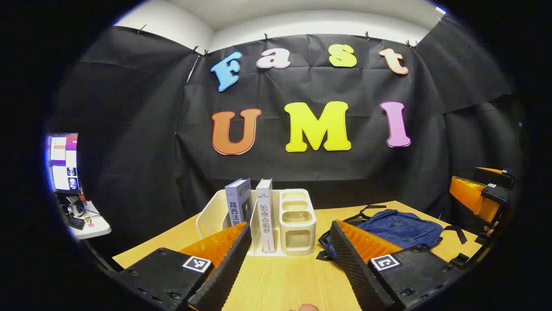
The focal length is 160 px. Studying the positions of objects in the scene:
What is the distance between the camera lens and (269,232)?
0.41 meters

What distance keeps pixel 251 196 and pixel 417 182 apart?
0.87 metres

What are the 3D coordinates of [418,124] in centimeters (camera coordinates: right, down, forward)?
(81.0, -21.2, 61.8)

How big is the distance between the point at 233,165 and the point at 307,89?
640mm

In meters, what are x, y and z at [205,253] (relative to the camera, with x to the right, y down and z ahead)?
(-0.051, 0.076, 0.083)

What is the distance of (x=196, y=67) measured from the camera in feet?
3.28

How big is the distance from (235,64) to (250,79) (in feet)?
0.73

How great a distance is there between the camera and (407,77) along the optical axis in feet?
2.03

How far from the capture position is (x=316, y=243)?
1.391ft

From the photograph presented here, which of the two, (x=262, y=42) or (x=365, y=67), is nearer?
(x=365, y=67)

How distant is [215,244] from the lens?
0.10 m

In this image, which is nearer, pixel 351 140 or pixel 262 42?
pixel 351 140

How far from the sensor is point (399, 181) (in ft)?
2.28

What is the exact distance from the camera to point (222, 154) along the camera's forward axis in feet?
2.91

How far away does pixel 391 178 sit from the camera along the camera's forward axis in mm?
708

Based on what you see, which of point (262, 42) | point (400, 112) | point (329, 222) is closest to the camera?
point (329, 222)

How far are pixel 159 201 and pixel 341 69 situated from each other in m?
1.49

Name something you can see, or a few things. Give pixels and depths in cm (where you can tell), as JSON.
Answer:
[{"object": "bookshelf", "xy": [296, 220], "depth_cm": 44.9}, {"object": "worktop", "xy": [276, 286]}]
